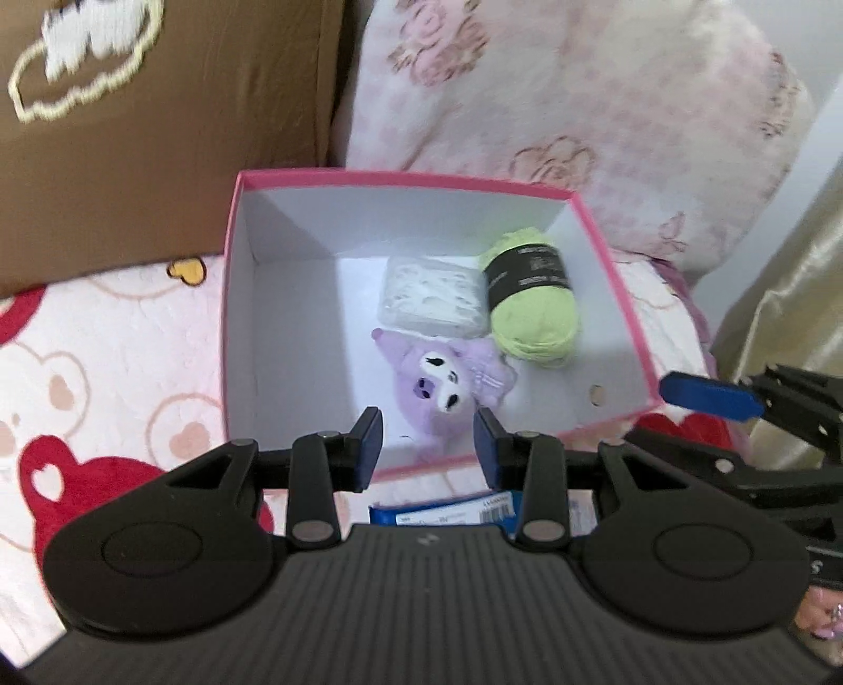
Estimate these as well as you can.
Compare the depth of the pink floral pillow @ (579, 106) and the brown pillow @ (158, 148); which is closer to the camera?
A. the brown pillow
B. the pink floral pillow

A. the brown pillow

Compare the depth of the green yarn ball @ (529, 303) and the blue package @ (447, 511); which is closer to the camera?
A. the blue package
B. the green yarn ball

A. the blue package

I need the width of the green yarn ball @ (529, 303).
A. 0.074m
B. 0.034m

A. 0.074m

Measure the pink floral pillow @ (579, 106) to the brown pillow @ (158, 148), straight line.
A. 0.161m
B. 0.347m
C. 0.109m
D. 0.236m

B. 0.347m

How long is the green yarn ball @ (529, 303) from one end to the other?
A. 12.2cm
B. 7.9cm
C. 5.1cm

A. 12.2cm

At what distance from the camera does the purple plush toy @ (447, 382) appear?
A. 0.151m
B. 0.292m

B. 0.292m

